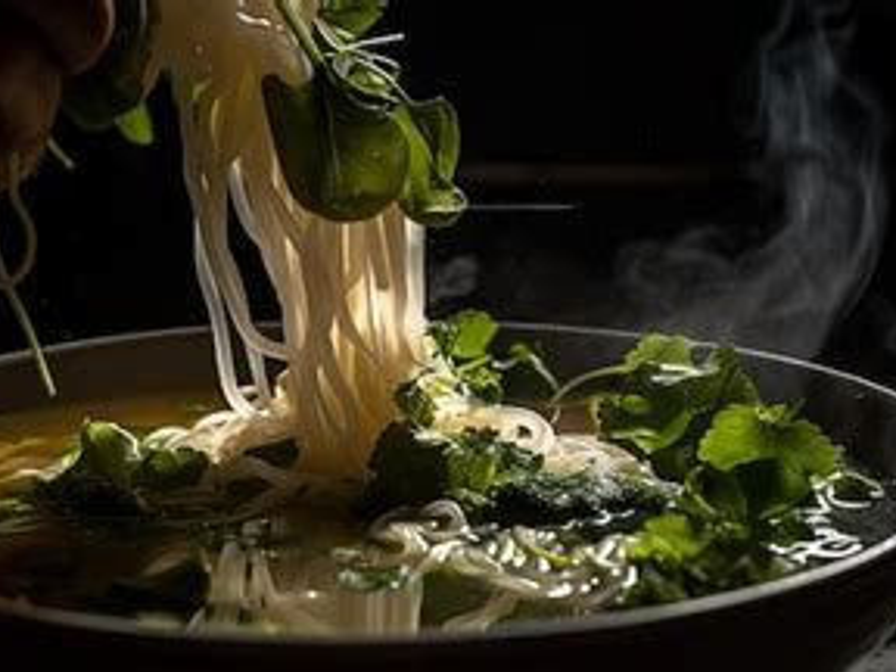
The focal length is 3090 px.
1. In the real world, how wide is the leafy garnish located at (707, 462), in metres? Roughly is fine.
Roughly 0.05 m.
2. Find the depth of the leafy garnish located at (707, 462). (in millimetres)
Roughly 606 mm.
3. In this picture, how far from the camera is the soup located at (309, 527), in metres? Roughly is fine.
Roughly 0.62 m.
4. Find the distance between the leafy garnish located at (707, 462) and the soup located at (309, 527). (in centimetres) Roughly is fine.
Roughly 8 cm.
